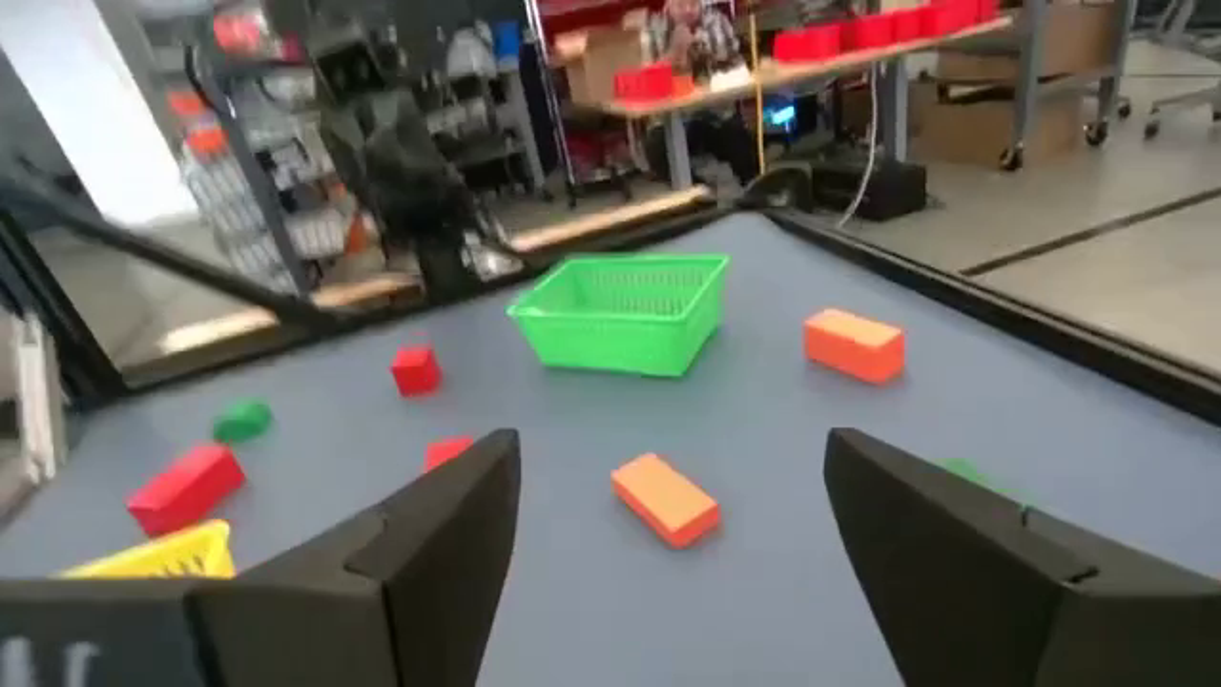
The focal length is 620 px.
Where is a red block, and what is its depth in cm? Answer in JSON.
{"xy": [184, 493], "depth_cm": 39.7}
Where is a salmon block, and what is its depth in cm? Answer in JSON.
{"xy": [672, 504], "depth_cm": 31.7}
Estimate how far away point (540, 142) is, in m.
3.906
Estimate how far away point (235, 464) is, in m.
0.432
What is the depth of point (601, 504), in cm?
34.6
